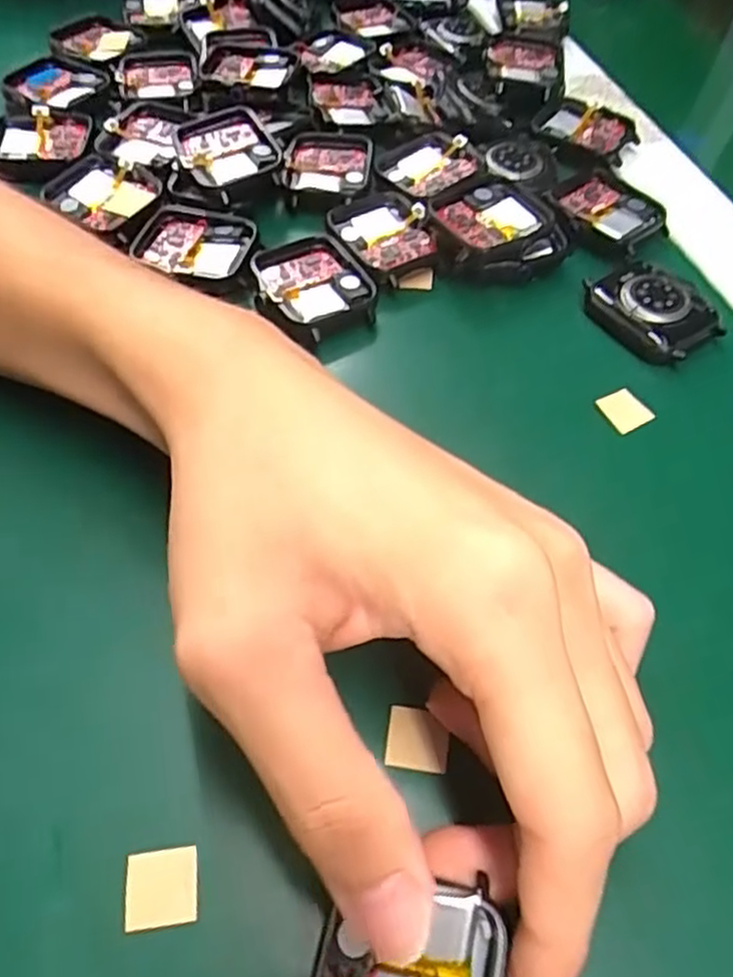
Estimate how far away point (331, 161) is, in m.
0.305
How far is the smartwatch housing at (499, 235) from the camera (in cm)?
28.4
